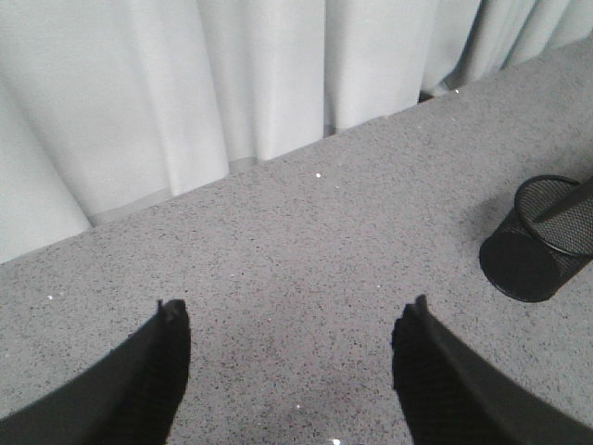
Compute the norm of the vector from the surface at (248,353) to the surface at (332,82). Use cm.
31.5
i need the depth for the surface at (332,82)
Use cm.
53.4
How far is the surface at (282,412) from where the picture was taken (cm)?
38.1
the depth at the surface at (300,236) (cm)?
48.5
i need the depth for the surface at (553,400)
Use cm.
40.3
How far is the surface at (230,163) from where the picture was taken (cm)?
53.8
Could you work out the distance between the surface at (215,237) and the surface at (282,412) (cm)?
18.2
